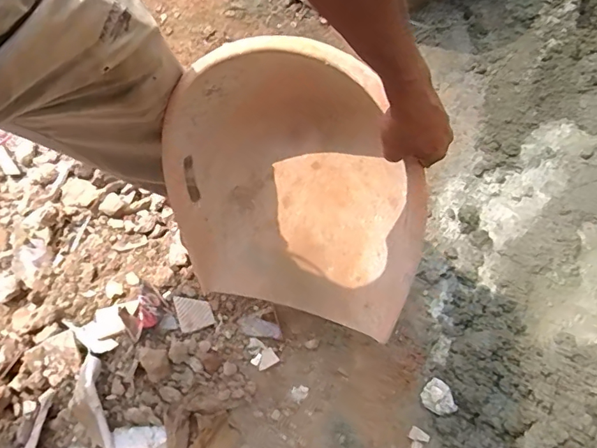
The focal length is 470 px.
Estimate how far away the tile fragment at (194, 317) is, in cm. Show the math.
Edges: (176, 314), (213, 315)
Real span: about 7.5 cm
Apparent span = sqrt((213 - 176)^2 + (315 - 314)^2) = 37 px
Depth = focal length * real span / apparent span = 470 * 7.5 / 37 = 95.3 cm
